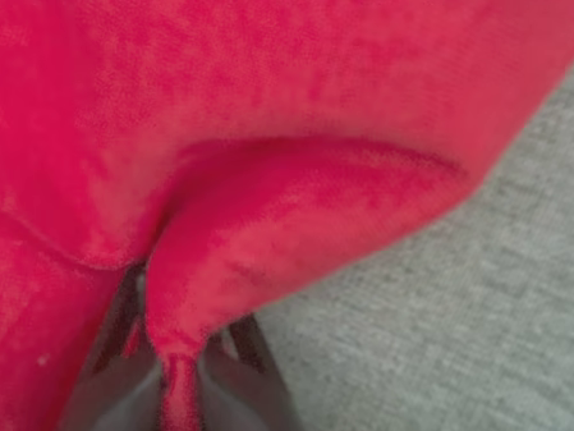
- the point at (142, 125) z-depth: 8.2 cm
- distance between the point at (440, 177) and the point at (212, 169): 2.9 cm
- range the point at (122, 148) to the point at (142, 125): 0.5 cm
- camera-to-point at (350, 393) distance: 8.9 cm
